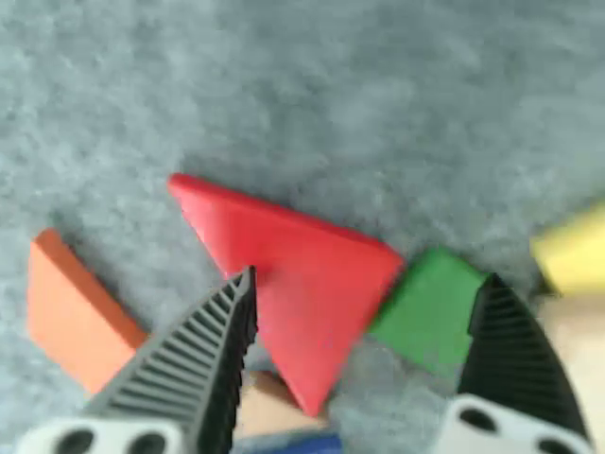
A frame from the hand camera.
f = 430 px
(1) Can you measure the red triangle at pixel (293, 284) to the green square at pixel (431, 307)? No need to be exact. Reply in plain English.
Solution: Estimated: 43 millimeters.
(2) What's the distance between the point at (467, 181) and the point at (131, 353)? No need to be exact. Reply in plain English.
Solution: Estimated: 111 millimeters.
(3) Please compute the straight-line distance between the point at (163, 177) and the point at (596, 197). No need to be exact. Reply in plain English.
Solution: 124 millimeters or so.
